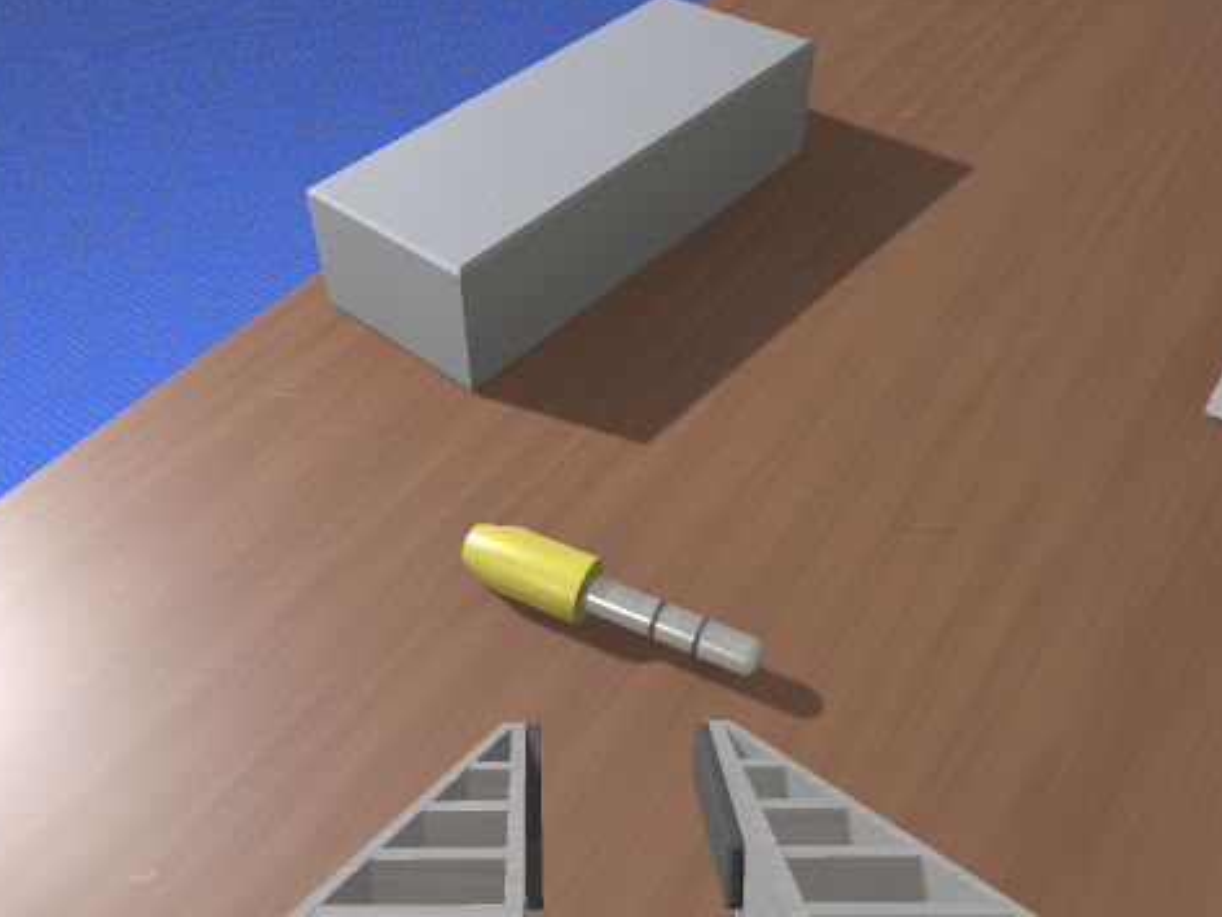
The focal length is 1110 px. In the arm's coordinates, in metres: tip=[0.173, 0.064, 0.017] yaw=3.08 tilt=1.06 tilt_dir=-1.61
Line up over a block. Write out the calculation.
Block: at (557, 182)
Where the gripper would land if lowered straight down: (614, 856)
Gap right in the picture ≈ -0.004 m
Gap up in the picture ≈ 0.131 m
Picture right, in the arm's axes = (cos(yaw), sin(yaw)) = (cos(3.08), sin(3.08)) = (-0.998, 0.062)
Picture up, in the arm's axes = (-sin(yaw), cos(yaw)) = (-0.062, -0.998)
Move = gap right · picture right + gap up · picture up = -0.004 · (-0.998, 0.062) + 0.131 · (-0.062, -0.998) = (-0.004, -0.131) m
New position = tip + move = (0.173, 0.064) + (-0.004, -0.131) = (0.169, -0.067) m
Length of the move = √((-0.004)² + (-0.131)²) = 0.131 m
Already lined up (within 0.02 m)? 0.131 ≥ 0.02, so no
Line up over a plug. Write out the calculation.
Plug: at (583, 591)
Where the gripper would land if lowered straight down: (614, 856)
Gap right in the picture ≈ -0.003 m
Gap up in the picture ≈ 0.042 m
Picture right, in the arm's axes = (cos(yaw), sin(yaw)) = (cos(3.08), sin(3.08)) = (-0.998, 0.062)
Picture up, in the arm's axes = (-sin(yaw), cos(yaw)) = (-0.062, -0.998)
Move = gap right · picture right + gap up · picture up = -0.003 · (-0.998, 0.062) + 0.042 · (-0.062, -0.998) = (0.000, -0.042) m
New position = tip + move = (0.173, 0.064) + (0.000, -0.042) = (0.173, 0.022) m
Length of the move = √(0.000² + (-0.042)²) = 0.042 m
Already lined up (within 0.02 m)? 0.042 ≥ 0.02, so no
